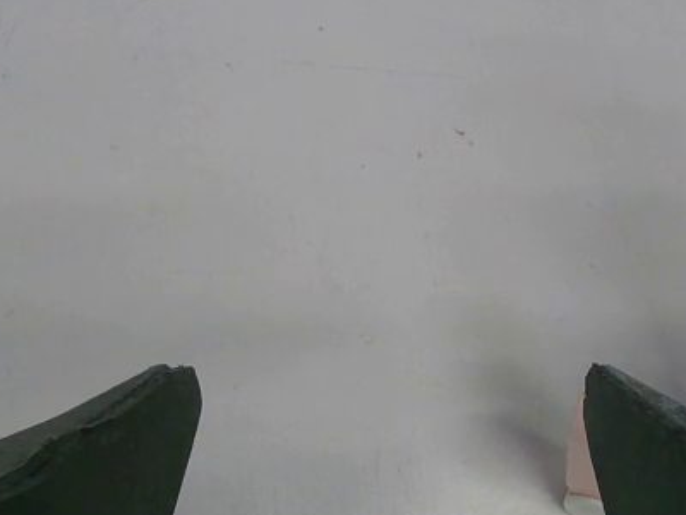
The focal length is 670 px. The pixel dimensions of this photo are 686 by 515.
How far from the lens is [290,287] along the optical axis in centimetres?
27.5

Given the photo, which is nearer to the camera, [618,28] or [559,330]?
[559,330]

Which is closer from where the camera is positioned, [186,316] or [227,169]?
[186,316]

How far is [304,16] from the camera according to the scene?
13.47 inches

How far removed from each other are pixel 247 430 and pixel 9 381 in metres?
0.083

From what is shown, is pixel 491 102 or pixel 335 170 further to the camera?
pixel 491 102

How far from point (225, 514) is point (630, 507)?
0.155m

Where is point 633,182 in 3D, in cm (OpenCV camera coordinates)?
(15.2, -3.9, 34.5)

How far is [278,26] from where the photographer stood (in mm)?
335

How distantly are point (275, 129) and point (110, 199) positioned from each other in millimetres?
78

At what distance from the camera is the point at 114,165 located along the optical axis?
0.282 m

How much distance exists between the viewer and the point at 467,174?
322 millimetres

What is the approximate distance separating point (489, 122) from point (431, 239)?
7.9cm

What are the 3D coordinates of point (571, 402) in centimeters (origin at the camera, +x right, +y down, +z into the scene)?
(9.6, 6.1, 27.3)

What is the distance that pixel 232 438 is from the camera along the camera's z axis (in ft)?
0.797

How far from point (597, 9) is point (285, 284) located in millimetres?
268

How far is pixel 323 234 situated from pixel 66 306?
0.342 ft

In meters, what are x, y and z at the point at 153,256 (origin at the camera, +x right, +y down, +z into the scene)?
(-0.074, 0.000, 0.268)

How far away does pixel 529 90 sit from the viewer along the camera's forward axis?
0.357 metres

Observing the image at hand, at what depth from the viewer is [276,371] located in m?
0.258

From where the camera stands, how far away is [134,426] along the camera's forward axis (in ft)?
0.388

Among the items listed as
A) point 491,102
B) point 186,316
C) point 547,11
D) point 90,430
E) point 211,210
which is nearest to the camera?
point 90,430

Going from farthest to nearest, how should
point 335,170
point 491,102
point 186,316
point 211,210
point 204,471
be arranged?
point 491,102
point 335,170
point 211,210
point 186,316
point 204,471
